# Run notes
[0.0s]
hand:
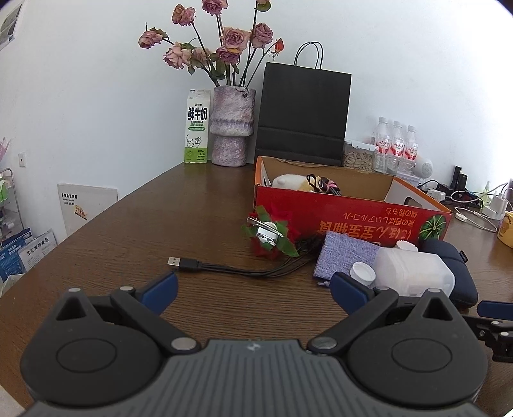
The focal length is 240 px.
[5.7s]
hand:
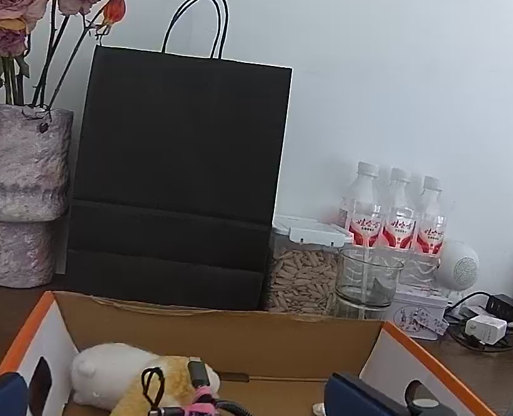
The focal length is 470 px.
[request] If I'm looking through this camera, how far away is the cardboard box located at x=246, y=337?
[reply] 42.5 cm
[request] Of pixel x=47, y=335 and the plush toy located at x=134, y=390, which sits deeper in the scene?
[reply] pixel x=47, y=335
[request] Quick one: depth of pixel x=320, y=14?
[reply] 69.1 cm
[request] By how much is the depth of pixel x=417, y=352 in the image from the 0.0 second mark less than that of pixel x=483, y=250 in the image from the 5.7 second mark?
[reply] 75.4 cm
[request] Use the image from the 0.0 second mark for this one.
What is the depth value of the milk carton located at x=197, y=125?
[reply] 68.5 cm
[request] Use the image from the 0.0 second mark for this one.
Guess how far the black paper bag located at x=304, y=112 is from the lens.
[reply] 63.2 cm
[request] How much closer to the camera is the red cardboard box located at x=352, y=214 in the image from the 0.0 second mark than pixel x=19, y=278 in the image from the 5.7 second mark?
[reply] 25.5 cm
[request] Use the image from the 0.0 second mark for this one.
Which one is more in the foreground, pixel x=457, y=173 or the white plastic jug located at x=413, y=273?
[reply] the white plastic jug located at x=413, y=273
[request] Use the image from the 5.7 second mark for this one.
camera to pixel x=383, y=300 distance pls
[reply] 58.6 cm
